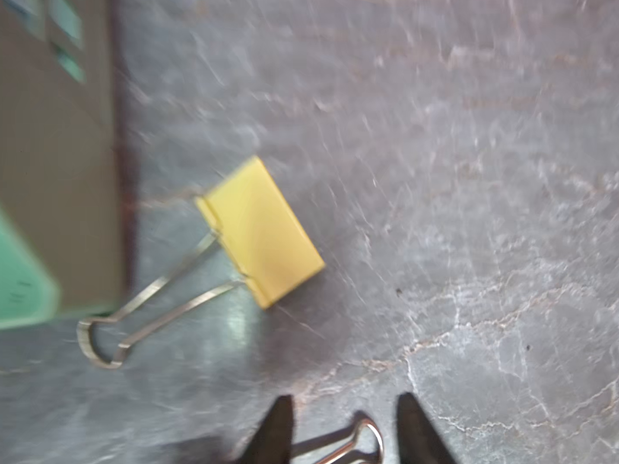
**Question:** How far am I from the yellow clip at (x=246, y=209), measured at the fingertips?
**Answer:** 79 mm in a straight line.

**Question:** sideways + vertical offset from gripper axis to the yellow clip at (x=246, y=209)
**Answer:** The gripper should go 41 mm to the left and 45 mm up.

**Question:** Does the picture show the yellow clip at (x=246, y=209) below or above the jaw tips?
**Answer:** The yellow clip at (x=246, y=209) appears above the jaw tips in the picture.

